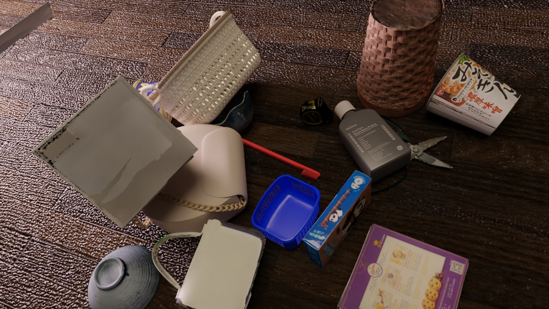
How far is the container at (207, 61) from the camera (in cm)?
83.3
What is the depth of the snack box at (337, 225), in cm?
65.5
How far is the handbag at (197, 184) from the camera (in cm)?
74.8
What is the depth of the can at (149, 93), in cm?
90.7
